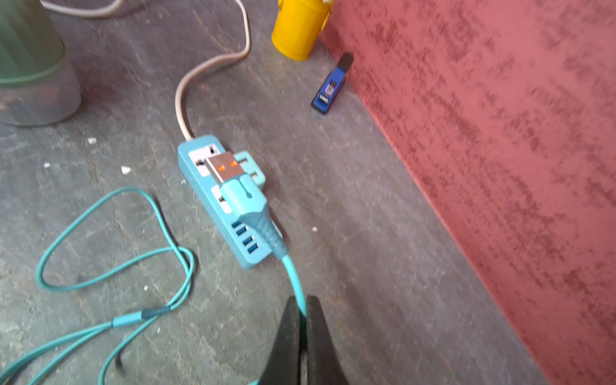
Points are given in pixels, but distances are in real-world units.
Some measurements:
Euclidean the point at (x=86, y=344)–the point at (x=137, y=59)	33.3 cm
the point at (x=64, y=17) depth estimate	29.7 cm
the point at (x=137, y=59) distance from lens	31.6 cm
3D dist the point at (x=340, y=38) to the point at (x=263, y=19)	19.8 cm
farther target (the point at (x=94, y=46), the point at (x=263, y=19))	The point at (x=263, y=19)
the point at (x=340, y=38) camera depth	55.7 cm
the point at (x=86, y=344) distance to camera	17.8 cm
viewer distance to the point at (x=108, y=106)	26.9 cm
